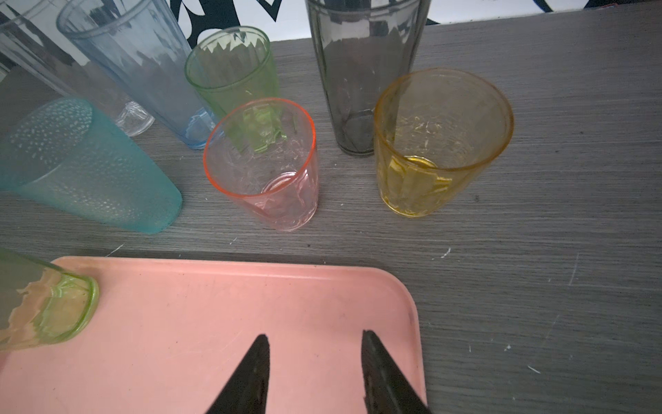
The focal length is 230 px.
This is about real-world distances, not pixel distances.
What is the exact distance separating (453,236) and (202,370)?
9.48 inches

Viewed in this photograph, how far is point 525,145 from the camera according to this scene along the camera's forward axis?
9.16 inches

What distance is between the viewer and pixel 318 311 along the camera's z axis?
19.6 cm

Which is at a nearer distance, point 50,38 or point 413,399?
point 413,399

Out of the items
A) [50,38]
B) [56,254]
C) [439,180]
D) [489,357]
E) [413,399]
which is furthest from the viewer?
[56,254]

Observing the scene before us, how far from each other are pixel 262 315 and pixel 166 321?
0.093 m

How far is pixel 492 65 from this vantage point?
283mm

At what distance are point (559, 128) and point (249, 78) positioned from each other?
0.309 metres

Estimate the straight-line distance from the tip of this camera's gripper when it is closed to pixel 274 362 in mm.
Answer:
117

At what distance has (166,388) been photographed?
0.190 meters

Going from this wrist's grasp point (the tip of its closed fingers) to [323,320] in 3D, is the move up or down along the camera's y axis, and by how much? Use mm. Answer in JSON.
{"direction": "down", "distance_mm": 37}

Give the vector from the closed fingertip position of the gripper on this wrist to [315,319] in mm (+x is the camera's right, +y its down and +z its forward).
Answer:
(0, 36, 100)

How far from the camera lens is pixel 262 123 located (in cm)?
19.6

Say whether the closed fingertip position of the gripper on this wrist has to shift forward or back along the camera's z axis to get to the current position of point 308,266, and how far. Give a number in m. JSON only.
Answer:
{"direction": "forward", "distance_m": 0.113}

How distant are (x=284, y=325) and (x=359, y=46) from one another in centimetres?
20.5

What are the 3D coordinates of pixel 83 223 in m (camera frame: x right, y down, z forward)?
(-0.281, 0.016, 0.278)

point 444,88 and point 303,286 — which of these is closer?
point 444,88

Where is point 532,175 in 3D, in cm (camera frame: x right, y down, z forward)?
(20.5, -3.0, 21.9)

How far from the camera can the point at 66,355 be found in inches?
8.47

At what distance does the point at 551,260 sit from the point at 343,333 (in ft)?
0.586

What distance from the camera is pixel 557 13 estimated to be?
11.97 inches

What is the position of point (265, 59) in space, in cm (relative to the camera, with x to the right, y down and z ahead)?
(-4.6, -12.4, 20.4)

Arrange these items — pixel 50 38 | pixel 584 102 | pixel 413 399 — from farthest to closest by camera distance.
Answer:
pixel 584 102
pixel 50 38
pixel 413 399

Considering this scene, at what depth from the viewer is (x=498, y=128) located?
150 millimetres

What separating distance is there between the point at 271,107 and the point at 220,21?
1.073 feet

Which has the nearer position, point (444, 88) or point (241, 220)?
point (444, 88)

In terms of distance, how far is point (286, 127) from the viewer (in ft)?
0.649
